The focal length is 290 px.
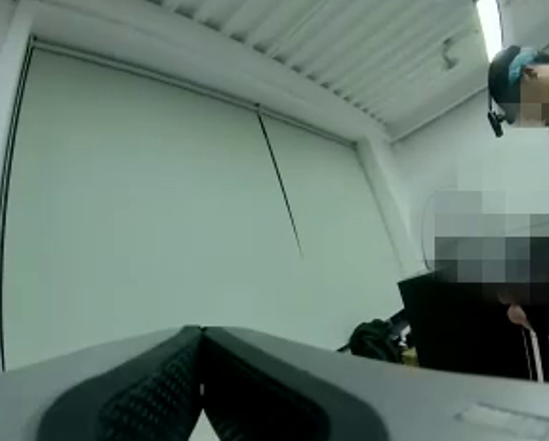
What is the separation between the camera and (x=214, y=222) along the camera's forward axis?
1.54m

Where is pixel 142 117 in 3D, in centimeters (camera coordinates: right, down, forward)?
(-72.0, -57.9, 140.9)

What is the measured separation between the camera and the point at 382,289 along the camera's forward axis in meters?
2.83

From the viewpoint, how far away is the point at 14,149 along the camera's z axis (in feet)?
2.74

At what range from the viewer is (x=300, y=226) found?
2143mm

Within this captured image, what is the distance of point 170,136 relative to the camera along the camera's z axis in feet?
4.99

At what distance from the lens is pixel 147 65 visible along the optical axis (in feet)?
5.05

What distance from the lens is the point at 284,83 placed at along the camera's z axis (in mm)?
2351

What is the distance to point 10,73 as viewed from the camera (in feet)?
2.38

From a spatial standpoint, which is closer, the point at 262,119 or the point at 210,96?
the point at 210,96

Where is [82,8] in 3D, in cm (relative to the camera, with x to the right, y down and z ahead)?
(-96.4, -115.0, 106.1)

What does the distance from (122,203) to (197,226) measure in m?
0.41

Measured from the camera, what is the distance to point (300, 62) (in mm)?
2432

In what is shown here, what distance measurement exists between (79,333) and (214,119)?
1.55 meters

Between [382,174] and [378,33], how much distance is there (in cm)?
164.3

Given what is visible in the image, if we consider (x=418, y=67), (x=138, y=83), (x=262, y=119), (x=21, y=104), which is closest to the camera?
(x=21, y=104)

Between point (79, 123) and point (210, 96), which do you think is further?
point (210, 96)

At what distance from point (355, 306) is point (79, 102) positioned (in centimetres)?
239.3

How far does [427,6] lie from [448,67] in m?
1.31

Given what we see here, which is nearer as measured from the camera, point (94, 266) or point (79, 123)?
point (94, 266)

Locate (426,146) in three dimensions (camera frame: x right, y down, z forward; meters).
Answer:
(2.307, -1.059, 4.208)

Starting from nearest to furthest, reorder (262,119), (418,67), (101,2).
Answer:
(101,2), (262,119), (418,67)

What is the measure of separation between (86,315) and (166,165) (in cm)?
86.7
